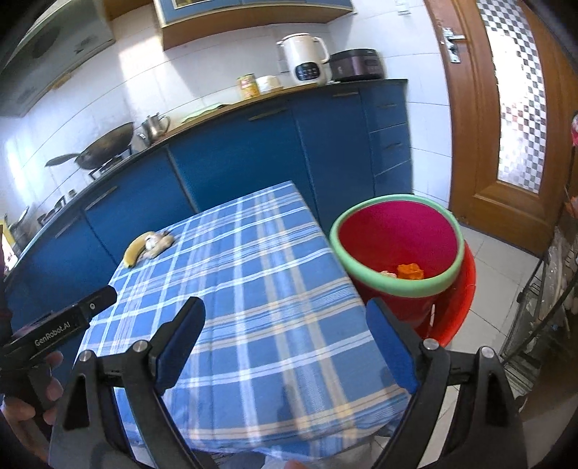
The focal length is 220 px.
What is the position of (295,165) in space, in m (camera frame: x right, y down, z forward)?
(0.031, -0.291, 0.845)

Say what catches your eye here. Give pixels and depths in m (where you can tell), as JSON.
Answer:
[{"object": "red stool", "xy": [458, 310], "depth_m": 0.245}, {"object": "orange scrap", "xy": [410, 271], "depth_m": 0.466}, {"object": "wooden door", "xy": [505, 126]}, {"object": "wire rack", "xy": [542, 310]}, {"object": "banana", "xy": [136, 249], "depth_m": 0.506}]

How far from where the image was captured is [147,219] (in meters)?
0.65

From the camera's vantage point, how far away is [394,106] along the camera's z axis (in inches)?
37.43

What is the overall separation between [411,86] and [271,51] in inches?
33.18

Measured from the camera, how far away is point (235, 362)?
0.22 metres

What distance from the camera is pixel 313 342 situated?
219 millimetres

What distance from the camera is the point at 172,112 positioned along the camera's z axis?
3.010 feet

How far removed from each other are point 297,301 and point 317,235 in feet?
0.44

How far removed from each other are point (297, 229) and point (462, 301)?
310 millimetres

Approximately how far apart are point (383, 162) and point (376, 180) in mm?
106

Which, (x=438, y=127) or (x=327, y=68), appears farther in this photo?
(x=327, y=68)

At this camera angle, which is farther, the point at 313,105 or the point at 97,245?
the point at 313,105

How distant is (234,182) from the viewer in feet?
2.49

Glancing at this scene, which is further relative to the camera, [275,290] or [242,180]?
[242,180]

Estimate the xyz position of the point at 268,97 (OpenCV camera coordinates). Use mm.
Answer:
(-68, -491, 658)

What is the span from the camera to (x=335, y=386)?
173 millimetres

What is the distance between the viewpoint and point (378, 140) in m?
0.99
